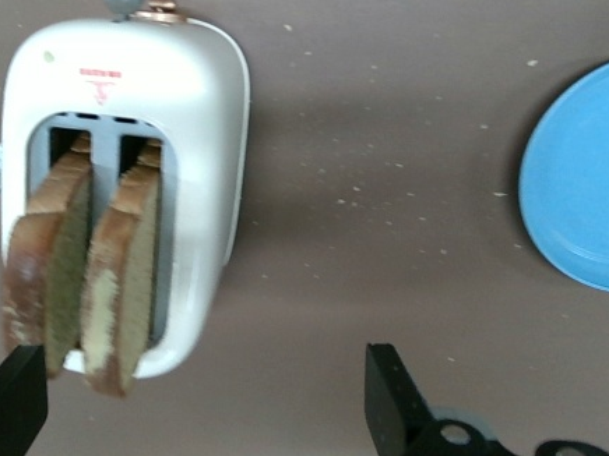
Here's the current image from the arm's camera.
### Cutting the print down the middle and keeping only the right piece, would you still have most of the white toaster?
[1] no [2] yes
1

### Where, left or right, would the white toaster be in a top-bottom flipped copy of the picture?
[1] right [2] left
2

